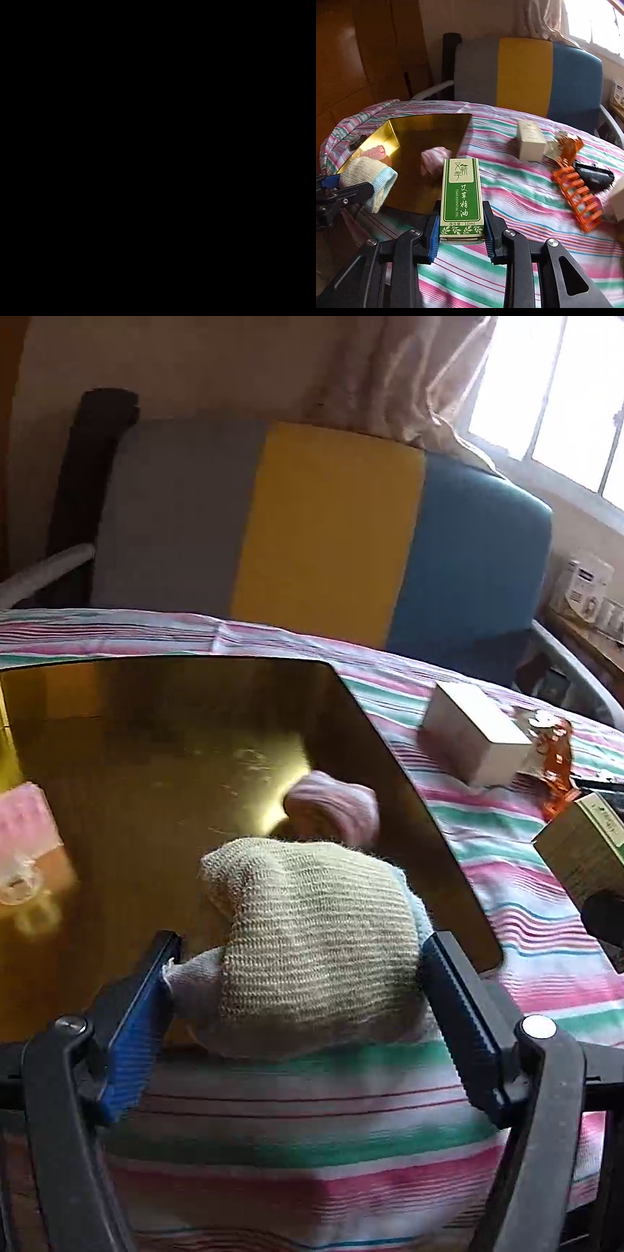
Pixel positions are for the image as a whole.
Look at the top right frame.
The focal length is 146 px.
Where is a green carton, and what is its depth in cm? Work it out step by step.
Position in the image: (460, 196)
Opposite edges: (441, 199), (482, 199)
Size in the image = 482 - 441 = 41 px
True size ≈ 2.9 cm
Depth = focal length * true size / size in the image = 146 * 2.9 / 41 = 10.3 cm
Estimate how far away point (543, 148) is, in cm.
25.6
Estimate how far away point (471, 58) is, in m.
0.872
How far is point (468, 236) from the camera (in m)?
0.086
